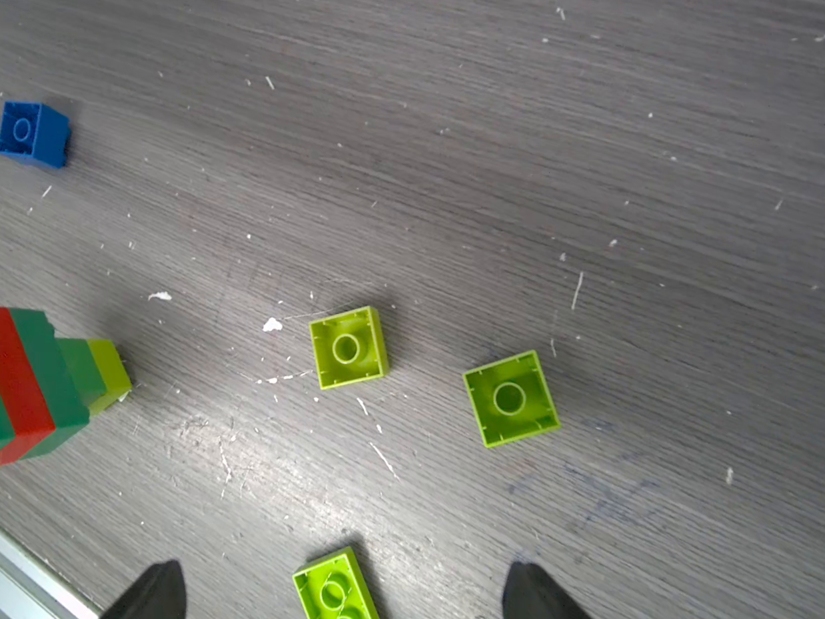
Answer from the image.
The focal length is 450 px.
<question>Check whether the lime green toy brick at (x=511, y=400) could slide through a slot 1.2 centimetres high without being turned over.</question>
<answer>no</answer>
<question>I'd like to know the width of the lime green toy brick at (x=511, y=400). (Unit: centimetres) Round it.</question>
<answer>3</answer>
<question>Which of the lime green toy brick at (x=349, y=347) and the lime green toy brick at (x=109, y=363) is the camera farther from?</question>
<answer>lime green toy brick at (x=109, y=363)</answer>
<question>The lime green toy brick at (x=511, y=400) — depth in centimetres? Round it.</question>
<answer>20</answer>
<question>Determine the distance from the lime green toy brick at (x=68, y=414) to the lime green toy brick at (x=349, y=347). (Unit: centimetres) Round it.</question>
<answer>14</answer>
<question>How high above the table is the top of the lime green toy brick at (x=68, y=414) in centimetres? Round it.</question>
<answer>6</answer>
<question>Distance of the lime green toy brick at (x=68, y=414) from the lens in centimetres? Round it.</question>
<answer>22</answer>
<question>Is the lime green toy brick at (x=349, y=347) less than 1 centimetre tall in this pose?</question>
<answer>no</answer>
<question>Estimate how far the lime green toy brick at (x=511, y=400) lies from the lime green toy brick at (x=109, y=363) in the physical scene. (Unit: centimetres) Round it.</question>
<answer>22</answer>
